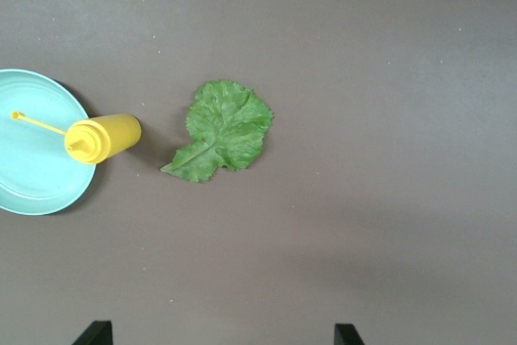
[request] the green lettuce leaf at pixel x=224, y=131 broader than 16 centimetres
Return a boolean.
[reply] false
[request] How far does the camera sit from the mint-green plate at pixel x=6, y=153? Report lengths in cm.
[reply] 53.1 centimetres
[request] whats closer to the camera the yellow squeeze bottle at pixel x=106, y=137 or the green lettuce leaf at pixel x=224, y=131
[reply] the yellow squeeze bottle
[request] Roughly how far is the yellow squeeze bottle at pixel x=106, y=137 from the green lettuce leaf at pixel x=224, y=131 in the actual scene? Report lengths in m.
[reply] 0.173 metres
